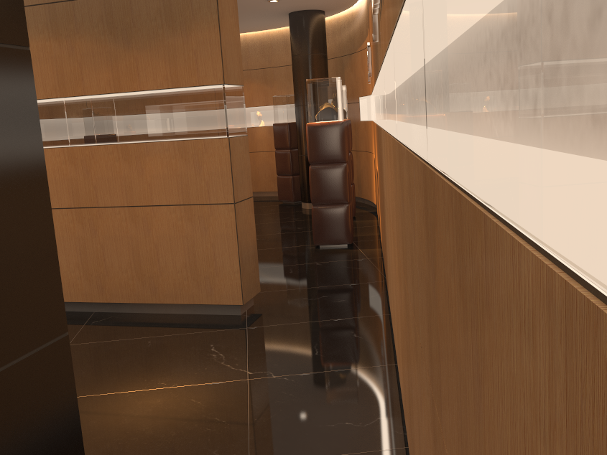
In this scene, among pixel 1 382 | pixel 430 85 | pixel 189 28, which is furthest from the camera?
pixel 189 28

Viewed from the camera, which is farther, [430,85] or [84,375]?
[84,375]

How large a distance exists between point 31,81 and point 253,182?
1148 cm

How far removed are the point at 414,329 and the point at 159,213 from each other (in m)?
3.60

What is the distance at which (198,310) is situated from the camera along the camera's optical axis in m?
5.33

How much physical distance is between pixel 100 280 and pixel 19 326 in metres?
3.78

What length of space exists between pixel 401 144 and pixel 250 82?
36.8ft

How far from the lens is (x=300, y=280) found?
6.21 metres

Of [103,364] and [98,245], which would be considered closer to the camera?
[103,364]

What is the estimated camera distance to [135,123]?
16.8 feet

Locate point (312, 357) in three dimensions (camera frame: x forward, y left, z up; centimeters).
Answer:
(421, -6, -86)

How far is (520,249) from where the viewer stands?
0.52 m

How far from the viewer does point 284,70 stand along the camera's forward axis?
12.6 metres

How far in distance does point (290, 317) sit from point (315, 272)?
1470mm

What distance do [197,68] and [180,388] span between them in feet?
7.96

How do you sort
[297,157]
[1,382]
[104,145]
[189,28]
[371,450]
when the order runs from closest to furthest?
1. [1,382]
2. [371,450]
3. [189,28]
4. [104,145]
5. [297,157]

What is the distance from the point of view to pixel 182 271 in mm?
5246

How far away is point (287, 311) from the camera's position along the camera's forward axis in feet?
17.2

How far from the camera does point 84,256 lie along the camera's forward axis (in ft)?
18.0

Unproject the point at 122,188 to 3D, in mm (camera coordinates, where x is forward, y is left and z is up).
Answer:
(5261, 1489, 322)

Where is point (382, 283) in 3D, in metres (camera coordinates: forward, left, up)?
(5.90, -0.73, -0.52)

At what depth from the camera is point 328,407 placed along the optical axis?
136 inches
